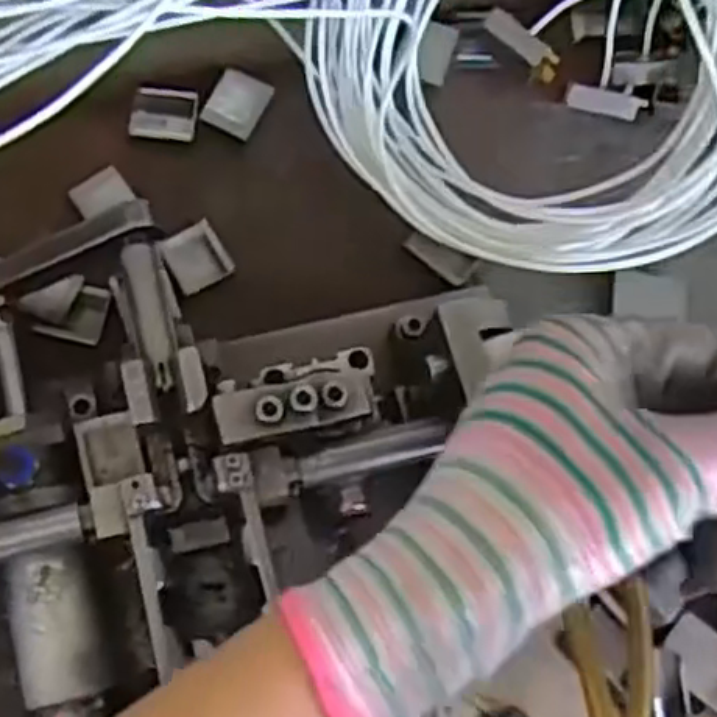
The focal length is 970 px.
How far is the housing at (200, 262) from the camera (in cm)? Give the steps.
Endpoints: (181, 230), (211, 286)
Real size ≈ 2.9 cm
Size in pixels = √((211 − 181)² + (286 − 230)²) = 64 px
Depth = focal length × real size ÷ size in pixels = 970 × 2.9 ÷ 64 = 44.0 cm
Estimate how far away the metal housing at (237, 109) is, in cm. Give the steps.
Endpoints: (252, 76), (221, 130)
Real size ≈ 3.0 cm
Size in pixels = √((252 − 221)² + (130 − 76)²) = 62 px
Depth = focal length × real size ÷ size in pixels = 970 × 3.0 ÷ 62 = 46.9 cm
